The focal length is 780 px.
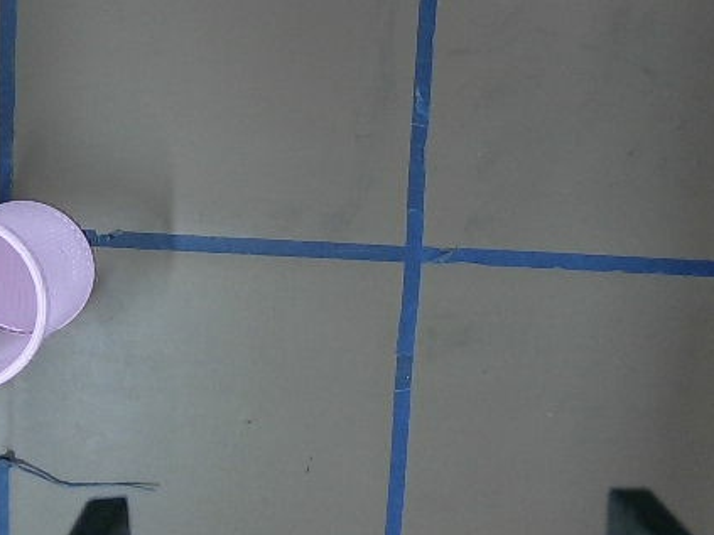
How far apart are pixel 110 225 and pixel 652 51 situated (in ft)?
1.102

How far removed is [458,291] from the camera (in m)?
0.478

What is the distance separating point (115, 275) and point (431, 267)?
0.191 m

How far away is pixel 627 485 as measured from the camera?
50.6 cm

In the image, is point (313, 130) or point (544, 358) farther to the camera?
point (544, 358)

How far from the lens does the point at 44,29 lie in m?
0.439

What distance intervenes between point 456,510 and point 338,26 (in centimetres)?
30.6

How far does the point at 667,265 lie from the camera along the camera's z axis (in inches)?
18.97

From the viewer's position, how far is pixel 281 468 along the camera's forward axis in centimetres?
49.2

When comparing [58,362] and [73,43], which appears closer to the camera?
[73,43]

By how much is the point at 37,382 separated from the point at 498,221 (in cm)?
29.8

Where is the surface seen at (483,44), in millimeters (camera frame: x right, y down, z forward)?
(74, -130, 453)

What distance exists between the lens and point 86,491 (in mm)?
489

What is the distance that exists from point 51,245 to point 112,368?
0.336 ft

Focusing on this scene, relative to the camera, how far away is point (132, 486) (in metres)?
0.490

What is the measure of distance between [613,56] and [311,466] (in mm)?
307

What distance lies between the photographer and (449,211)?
0.470 metres

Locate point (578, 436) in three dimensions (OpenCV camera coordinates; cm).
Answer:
(13.6, 10.4, 49.8)

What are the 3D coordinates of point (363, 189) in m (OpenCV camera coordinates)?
(0.004, -0.046, 0.465)

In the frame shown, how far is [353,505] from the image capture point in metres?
0.499

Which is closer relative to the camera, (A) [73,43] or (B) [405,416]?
(A) [73,43]
